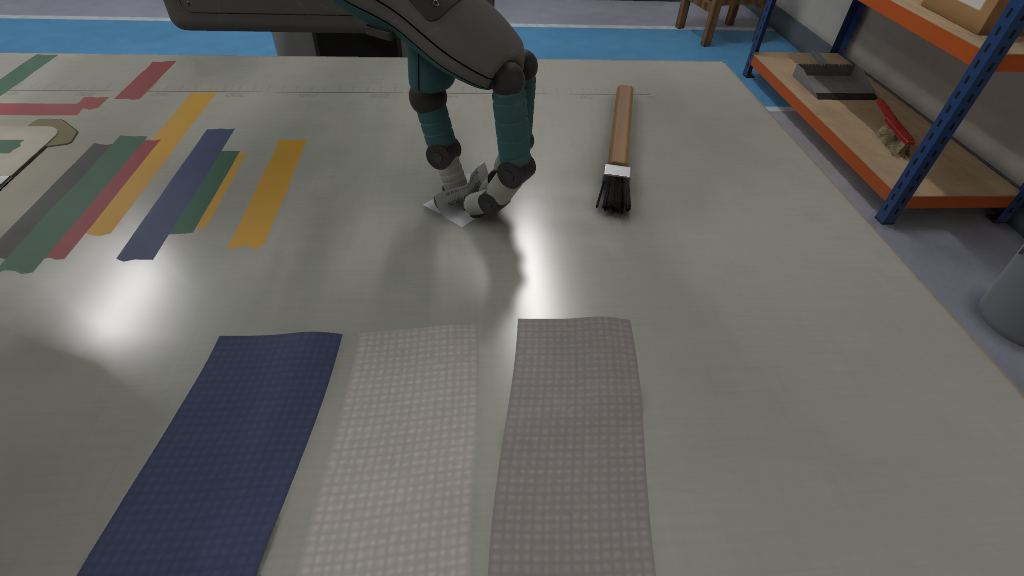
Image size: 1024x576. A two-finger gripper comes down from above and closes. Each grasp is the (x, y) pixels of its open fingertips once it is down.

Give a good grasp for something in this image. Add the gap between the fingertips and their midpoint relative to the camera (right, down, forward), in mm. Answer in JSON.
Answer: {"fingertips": [[591, 141], [645, 148]], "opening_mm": 34, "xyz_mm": [68, -91, 343]}

